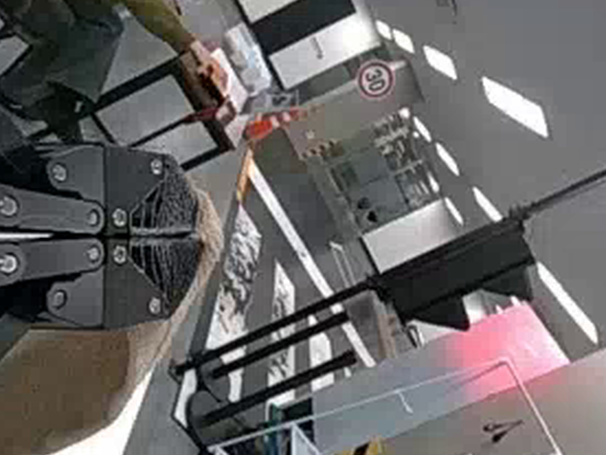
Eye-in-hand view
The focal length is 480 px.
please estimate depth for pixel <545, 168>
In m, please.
Pixel <545, 168> sits 4.14 m from the camera.
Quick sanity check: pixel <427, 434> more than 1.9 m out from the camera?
yes
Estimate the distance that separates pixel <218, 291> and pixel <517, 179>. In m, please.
Pixel <218, 291> and pixel <517, 179> are 3.56 m apart.
